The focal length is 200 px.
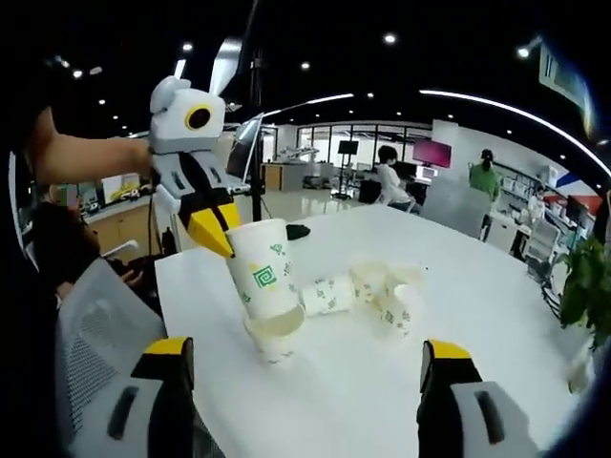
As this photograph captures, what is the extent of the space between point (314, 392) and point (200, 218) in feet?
0.78

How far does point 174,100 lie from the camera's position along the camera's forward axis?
4.79 inches

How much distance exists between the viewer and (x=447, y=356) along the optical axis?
0.07 meters

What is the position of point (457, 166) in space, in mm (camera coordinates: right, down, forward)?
(3627, -1929, 3532)

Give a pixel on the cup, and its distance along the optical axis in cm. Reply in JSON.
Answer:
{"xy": [262, 268], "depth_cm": 17.0}

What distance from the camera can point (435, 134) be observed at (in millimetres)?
3645

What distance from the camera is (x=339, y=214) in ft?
2.99

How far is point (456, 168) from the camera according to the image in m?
3.57

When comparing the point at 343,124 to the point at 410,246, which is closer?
the point at 410,246

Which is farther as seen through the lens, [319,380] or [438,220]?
[438,220]

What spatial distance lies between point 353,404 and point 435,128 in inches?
220.77

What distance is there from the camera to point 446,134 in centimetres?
345.7

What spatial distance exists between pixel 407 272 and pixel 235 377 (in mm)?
319

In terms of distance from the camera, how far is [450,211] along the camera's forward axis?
1050mm

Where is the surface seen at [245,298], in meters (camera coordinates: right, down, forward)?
(-0.056, 0.048, 0.178)

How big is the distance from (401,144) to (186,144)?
19.445ft

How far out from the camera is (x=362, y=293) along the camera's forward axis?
0.34 m

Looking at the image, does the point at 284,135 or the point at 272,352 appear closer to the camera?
the point at 272,352
